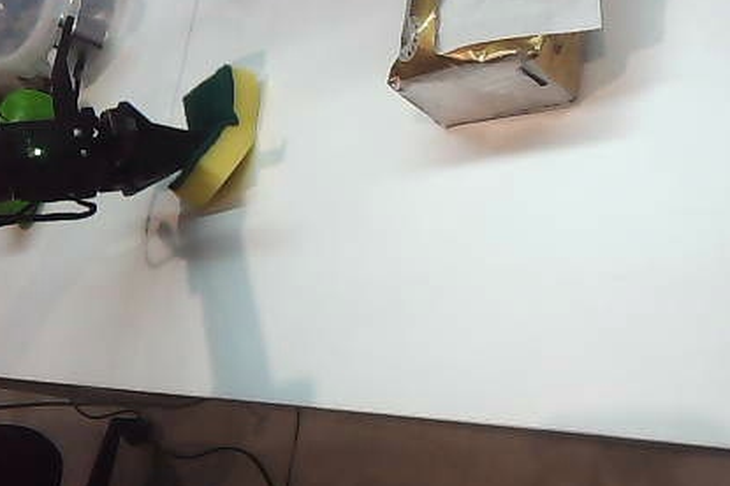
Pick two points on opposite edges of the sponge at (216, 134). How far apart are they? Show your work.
True size ≈ 11.4 cm
Edge pixels: (205, 207), (228, 66)
Size in pixels = sqrt((228 - 205)^2 + (207 - 66)^2) = 143 px
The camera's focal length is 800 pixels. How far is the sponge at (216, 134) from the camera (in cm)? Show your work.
Distance = focal length * true size / size in pixels = 800 * 11.4 / 143 = 63.8 cm
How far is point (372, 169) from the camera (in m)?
0.53
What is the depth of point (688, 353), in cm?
35.5
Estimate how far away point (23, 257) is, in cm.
89.3
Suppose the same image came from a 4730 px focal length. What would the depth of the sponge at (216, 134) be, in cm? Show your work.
Distance = focal length * true size / size in pixels = 4730 * 11.4 / 143 = 377.1 cm
